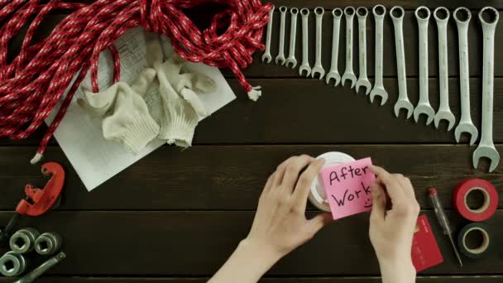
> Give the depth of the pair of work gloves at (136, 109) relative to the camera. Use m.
0.855 m
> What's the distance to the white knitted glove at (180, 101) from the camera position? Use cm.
85.7 cm
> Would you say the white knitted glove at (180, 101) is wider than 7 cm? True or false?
True
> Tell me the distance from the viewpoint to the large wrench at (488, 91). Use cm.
86.1 cm
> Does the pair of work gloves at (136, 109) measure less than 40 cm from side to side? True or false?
True
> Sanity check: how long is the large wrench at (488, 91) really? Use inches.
10.4 in
